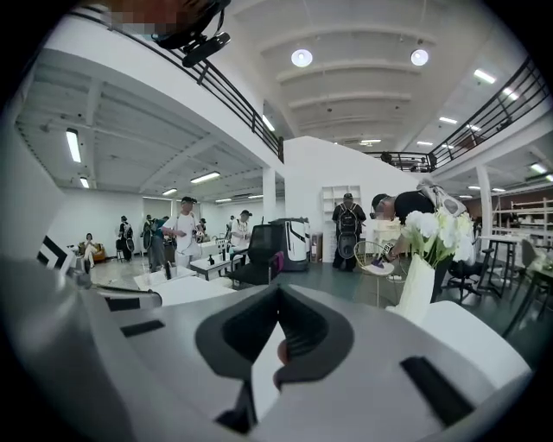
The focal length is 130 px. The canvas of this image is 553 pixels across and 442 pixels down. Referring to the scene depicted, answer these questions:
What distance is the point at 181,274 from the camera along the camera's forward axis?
4.084 ft

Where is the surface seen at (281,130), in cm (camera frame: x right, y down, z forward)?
(15.0, -463.7, 595.1)

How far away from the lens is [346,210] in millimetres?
2587

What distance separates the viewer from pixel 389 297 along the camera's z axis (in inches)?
54.12

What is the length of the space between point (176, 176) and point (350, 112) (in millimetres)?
8153

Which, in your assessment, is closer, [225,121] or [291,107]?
[225,121]

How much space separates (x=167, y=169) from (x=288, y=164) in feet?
11.730

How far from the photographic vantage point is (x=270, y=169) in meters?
3.300

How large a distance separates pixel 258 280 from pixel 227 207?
23.805 feet

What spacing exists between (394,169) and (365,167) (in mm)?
939

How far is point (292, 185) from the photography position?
13.040ft

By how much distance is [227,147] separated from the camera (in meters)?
2.567

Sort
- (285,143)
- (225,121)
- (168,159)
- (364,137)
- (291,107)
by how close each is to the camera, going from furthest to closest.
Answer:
(364,137)
(291,107)
(285,143)
(168,159)
(225,121)

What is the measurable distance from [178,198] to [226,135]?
6264mm

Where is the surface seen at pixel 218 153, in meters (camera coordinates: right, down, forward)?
(-1.441, -1.618, 2.765)

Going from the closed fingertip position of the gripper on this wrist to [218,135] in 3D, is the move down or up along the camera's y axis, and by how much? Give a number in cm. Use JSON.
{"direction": "up", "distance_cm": 141.3}

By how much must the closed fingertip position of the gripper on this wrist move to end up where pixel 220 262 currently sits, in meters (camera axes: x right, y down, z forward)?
(-0.808, 0.535, 1.610)

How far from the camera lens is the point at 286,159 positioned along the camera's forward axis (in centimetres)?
406.8

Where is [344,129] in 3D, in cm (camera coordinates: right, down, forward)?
(381.7, -530.9, 617.2)

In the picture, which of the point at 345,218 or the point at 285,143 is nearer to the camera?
the point at 345,218

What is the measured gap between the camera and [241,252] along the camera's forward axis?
5.497ft

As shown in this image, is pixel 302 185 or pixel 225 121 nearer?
pixel 225 121

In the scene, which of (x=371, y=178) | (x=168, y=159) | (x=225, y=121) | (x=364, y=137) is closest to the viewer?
(x=225, y=121)

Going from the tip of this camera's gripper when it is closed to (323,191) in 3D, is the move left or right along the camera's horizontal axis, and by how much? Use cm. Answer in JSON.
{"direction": "right", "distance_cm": 128.1}

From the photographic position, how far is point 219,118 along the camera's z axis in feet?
5.271

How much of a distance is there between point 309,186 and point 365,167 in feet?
5.627

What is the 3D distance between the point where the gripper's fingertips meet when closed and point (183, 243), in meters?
2.502
